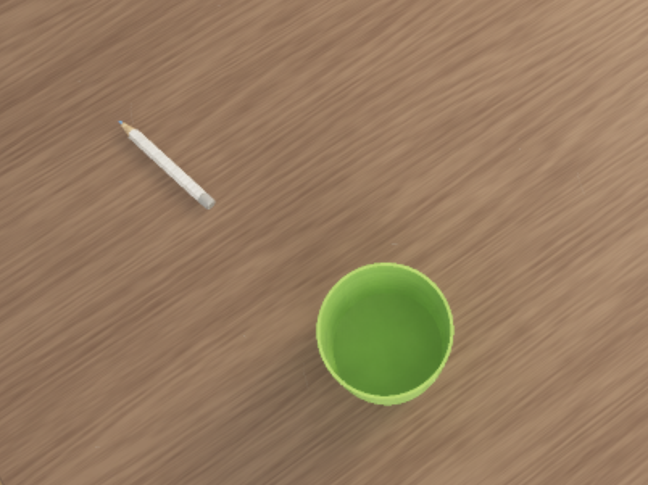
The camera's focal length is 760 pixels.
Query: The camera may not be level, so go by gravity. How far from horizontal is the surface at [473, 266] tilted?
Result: around 0°
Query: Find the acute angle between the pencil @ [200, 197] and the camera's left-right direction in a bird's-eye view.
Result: around 44°
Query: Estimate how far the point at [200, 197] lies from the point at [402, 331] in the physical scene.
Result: around 18 cm
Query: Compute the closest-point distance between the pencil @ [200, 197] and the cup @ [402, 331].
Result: around 13 cm
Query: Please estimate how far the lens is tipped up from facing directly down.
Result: around 17°
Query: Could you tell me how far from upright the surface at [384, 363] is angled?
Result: around 90°
